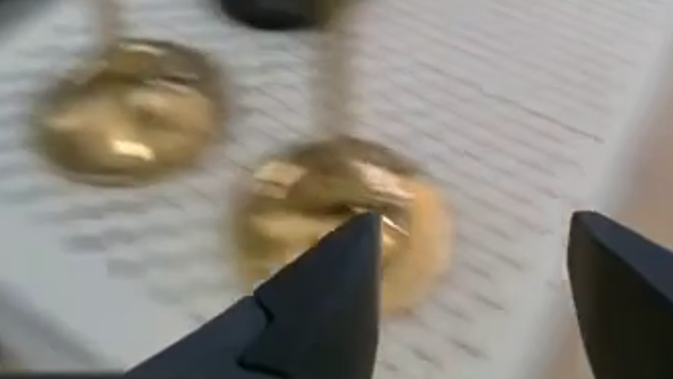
Q1. From where this photo was taken, how far away is the surface at column 416, row 15, in inches?
A1. 20.9

Q2. How distant is the surface at column 410, row 375 from the surface at column 416, row 15, in inches?
A2. 11.9

Q3. From the surface at column 505, row 29, how far is the surface at column 592, row 159, in inches?
A3. 5.7

Q4. Checking: how far is the surface at column 592, row 159 from my camera right now, in inches?
A4. 17.0

